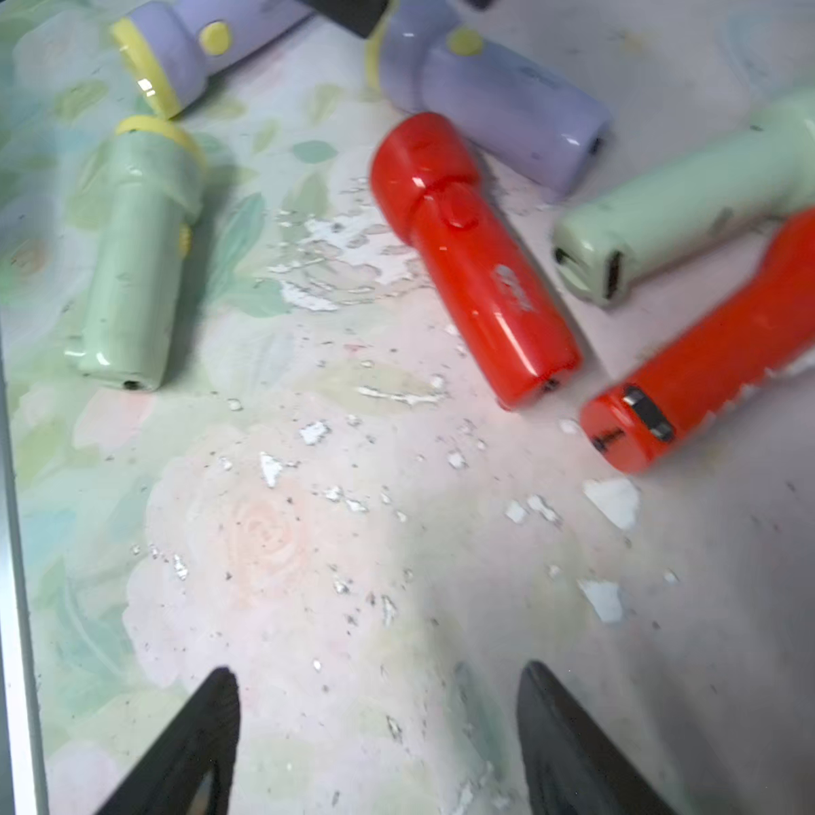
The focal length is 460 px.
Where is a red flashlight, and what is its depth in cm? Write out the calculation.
Pixel: (442, 219)
Edges: (395, 129), (547, 390)
Span in pixels = √((547 − 395)² + (390 − 129)²) = 302 px
Physical span ≈ 11.8 cm
Depth = focal length × physical span / span in pixels = 460 × 11.8 / 302 = 18.0 cm
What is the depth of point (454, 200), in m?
0.183
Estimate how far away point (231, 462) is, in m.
0.209
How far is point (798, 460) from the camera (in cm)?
17.5
